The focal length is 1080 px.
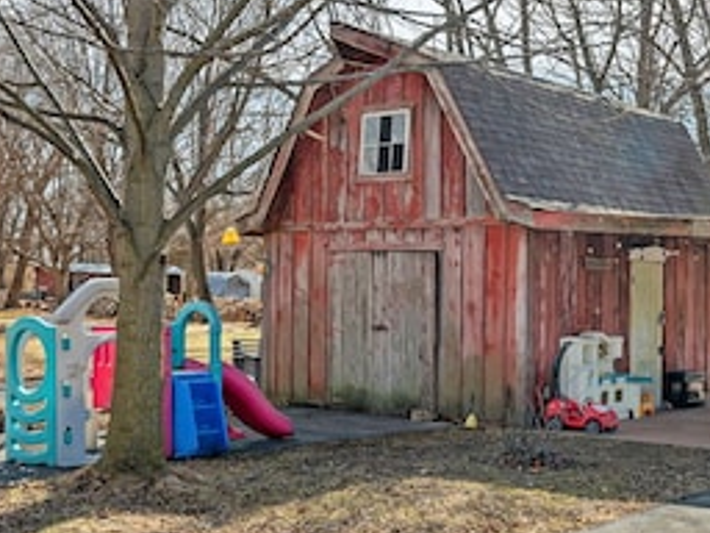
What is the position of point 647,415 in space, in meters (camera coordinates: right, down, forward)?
(3.80, 1.93, 13.69)

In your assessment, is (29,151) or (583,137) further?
(29,151)

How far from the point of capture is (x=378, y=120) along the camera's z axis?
14.3 meters

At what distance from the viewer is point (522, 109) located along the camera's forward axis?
1430 cm

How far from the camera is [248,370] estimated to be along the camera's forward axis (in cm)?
1751

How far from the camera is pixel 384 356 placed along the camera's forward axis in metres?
14.2

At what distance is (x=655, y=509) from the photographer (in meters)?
8.15

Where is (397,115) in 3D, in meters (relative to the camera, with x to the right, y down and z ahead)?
(0.58, -1.95, 14.07)

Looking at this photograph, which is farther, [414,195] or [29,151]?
[29,151]

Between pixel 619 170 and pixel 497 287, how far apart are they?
359 cm

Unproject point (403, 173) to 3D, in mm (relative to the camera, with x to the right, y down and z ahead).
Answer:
(646, -1193, 13976)

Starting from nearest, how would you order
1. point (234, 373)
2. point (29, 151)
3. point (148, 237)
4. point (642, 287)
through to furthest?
point (148, 237), point (234, 373), point (642, 287), point (29, 151)

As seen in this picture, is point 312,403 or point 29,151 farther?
point 29,151

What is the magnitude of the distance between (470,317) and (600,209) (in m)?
2.33

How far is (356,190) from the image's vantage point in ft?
47.7

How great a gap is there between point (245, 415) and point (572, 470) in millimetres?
3820

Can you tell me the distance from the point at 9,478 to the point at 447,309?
5651 mm

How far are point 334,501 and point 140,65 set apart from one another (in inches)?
148

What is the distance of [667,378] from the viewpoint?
14.8m

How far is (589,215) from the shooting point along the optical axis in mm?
12667

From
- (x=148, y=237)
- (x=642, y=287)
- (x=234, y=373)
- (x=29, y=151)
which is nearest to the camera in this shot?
(x=148, y=237)

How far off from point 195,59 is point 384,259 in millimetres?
6166

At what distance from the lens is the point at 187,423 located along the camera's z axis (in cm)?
1078
